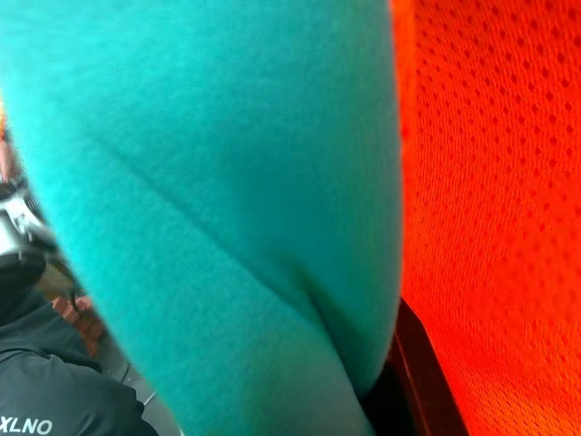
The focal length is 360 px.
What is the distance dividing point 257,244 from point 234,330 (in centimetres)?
1.3

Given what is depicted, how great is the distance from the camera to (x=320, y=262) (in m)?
0.06

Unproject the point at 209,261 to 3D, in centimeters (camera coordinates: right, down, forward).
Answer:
(-1.1, 0.6, 5.2)

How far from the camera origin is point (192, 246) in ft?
0.17

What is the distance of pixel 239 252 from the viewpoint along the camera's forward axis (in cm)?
5.5

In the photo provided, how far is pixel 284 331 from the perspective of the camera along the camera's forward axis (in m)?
0.05

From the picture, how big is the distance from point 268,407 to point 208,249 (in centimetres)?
2.5

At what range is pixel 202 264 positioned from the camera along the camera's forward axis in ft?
0.17

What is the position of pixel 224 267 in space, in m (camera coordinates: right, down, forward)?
(-0.009, 0.007, 0.053)

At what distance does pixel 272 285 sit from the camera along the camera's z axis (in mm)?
56

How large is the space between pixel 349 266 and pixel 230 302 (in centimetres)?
1.9

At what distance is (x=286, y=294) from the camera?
0.06 m

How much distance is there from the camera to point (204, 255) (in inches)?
2.06

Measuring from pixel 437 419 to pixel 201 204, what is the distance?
0.05 metres

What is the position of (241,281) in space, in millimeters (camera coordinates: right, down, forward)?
(-7, 9, 53)

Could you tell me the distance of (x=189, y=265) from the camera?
0.05 meters
